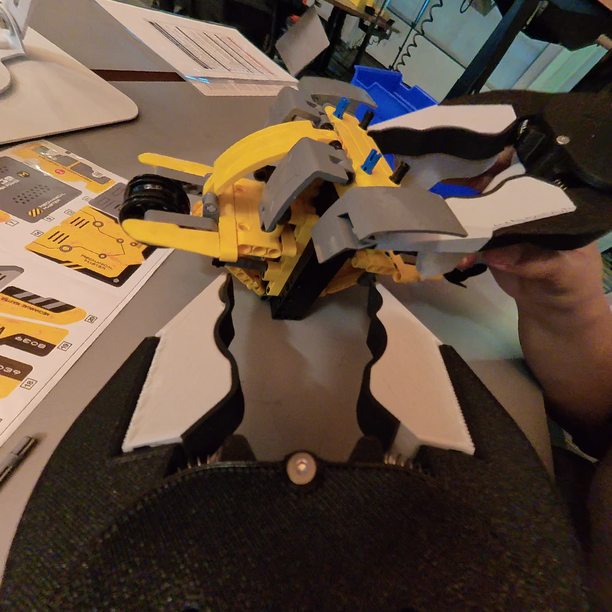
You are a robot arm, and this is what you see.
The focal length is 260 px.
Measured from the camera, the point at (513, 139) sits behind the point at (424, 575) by 111 mm.
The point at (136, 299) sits 162 mm from the camera.
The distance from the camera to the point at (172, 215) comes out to 117 mm.
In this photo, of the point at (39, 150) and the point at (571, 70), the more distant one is the point at (571, 70).
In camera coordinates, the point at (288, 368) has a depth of 181 mm.
